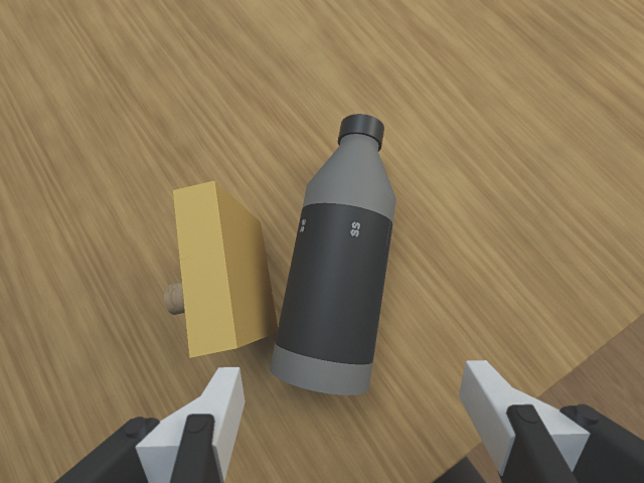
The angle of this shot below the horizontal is 77 degrees.
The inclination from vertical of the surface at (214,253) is 90 degrees.
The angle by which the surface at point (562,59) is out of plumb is 90 degrees.
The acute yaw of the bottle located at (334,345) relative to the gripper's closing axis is 78 degrees.
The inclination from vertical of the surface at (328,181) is 65 degrees.
